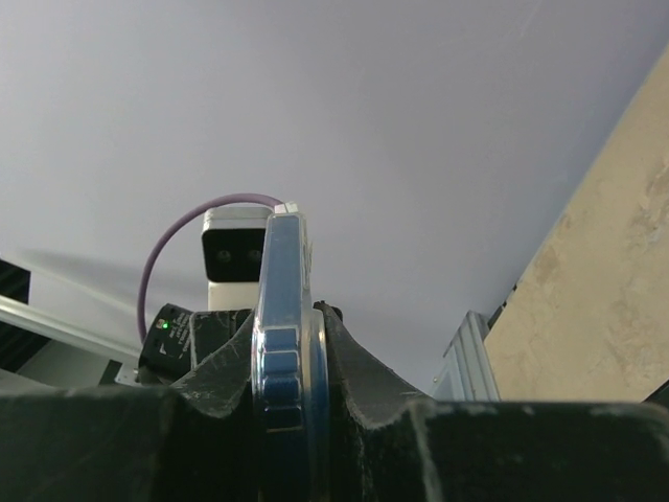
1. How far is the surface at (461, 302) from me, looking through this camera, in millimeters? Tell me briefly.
Around 719 millimetres.
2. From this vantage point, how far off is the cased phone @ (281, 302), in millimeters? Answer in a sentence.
The depth is 97 millimetres.
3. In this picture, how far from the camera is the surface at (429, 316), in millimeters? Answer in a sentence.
I'd say 745 millimetres.
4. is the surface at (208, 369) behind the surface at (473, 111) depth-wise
no
